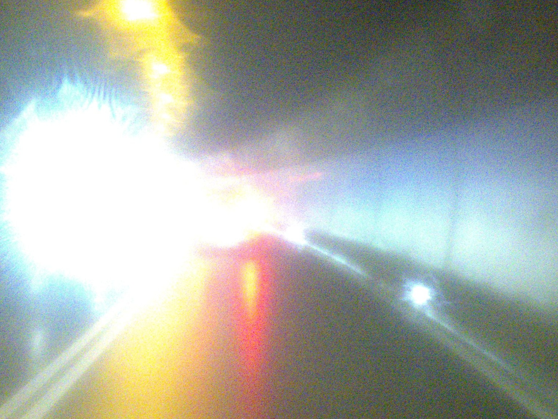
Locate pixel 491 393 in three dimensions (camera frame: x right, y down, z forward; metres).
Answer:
(1.66, 1.42, 9.88)

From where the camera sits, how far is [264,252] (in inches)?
1216

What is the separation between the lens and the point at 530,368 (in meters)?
10.3

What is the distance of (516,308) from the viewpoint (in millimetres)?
14932

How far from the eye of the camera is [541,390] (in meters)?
9.14

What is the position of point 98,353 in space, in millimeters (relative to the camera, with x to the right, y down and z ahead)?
(-1709, 1353, 12059)

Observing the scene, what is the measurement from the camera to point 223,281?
3069 centimetres

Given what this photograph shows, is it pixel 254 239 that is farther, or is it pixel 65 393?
pixel 254 239

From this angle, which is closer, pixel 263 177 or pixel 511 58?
pixel 511 58

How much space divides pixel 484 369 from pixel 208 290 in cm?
2018

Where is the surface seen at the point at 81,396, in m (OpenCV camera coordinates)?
(-1.52, 1.43, 9.78)

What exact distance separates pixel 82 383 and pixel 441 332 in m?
4.87

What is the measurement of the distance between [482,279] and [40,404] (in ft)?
37.0

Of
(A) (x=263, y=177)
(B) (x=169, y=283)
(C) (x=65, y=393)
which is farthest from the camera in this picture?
(A) (x=263, y=177)

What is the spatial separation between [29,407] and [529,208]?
9.81 metres

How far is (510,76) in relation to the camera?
58.5 ft

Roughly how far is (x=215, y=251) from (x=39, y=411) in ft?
72.5

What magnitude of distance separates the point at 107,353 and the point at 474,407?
3.76 m

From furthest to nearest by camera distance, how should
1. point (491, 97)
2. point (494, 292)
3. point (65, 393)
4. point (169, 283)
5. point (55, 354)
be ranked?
point (169, 283)
point (491, 97)
point (494, 292)
point (55, 354)
point (65, 393)

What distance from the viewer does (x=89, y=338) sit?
42.9ft

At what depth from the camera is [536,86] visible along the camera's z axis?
53.6 feet

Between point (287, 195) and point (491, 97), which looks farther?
point (287, 195)

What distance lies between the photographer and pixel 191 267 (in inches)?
1214
